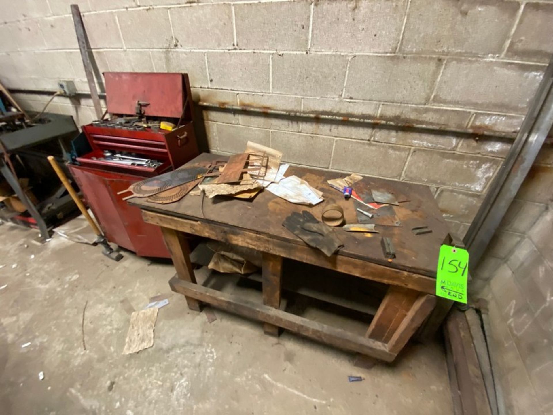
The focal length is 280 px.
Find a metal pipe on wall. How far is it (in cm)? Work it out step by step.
Location: (333, 120)
Edge pixels: (16, 89), (515, 135)
Apparent size = √((515 − 16)² + (135 − 89)²) = 501 px
Real size ≈ 270.1 cm
Distance from the camera = focal length × real size ÷ apparent size = 280 × 270.1 ÷ 501 = 151.0 cm
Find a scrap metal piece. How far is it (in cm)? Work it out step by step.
Location: (164, 182)
Edge pixels: (117, 193), (207, 169)
Apparent size = √((207 − 117)² + (193 − 169)²) = 93 px
Real size ≈ 45.8 cm
Distance from the camera = focal length × real size ÷ apparent size = 280 × 45.8 ÷ 93 = 137.9 cm
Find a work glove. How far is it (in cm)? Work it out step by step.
Location: (313, 232)
Edge pixels: (288, 216), (339, 248)
Apparent size = √((339 − 288)² + (248 − 216)²) = 60 px
Real size ≈ 23.4 cm
Distance from the camera = focal length × real size ÷ apparent size = 280 × 23.4 ÷ 60 = 109.2 cm
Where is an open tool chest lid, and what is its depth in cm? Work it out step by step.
Location: (149, 94)
Edge pixels: (105, 88), (191, 98)
Apparent size = √((191 − 105)² + (98 − 88)²) = 87 px
Real size ≈ 52.5 cm
Distance from the camera = focal length × real size ÷ apparent size = 280 × 52.5 ÷ 87 = 169.0 cm
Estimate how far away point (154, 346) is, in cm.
150.9
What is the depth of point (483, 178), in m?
1.448
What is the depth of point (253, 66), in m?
1.561
